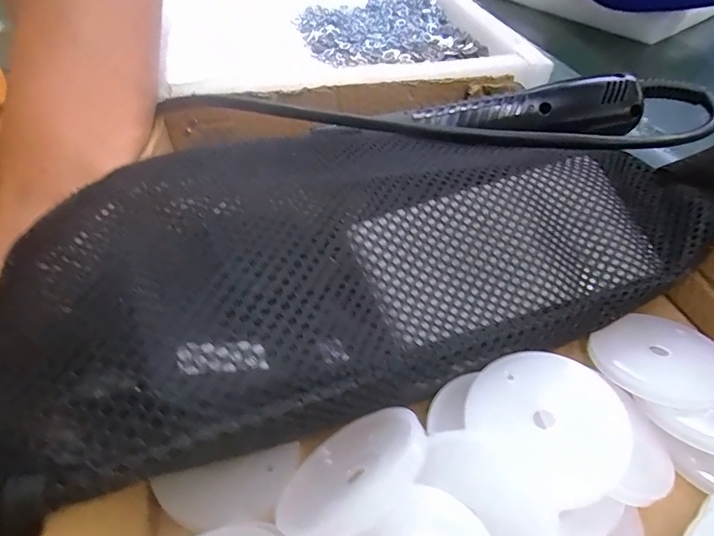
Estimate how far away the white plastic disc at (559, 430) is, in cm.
15.0
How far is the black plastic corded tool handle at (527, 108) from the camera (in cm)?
26.6
